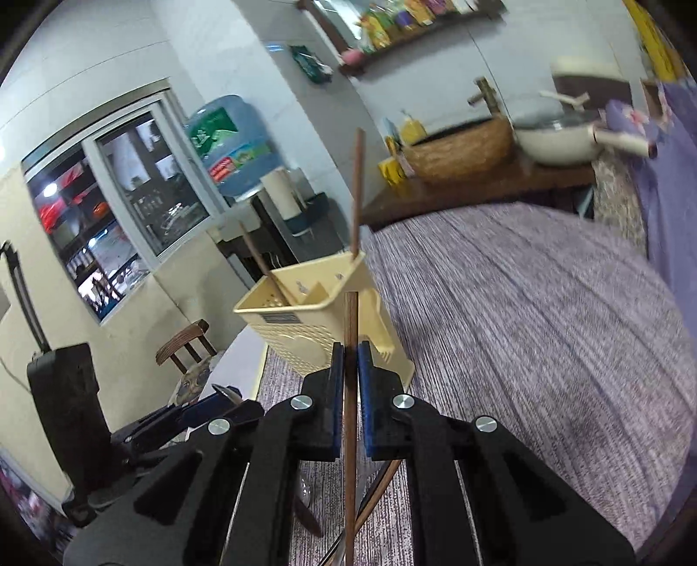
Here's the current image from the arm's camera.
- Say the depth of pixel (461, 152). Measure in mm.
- Pixel (461, 152) appears at a camera distance of 615 mm.
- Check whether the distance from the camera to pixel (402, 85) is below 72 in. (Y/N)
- Y
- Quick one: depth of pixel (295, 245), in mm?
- Pixel (295, 245) sits 931 mm from the camera.
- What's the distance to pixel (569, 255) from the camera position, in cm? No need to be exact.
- Pixel (569, 255) sits 28 cm from the camera.
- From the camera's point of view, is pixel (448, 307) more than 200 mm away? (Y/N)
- Y
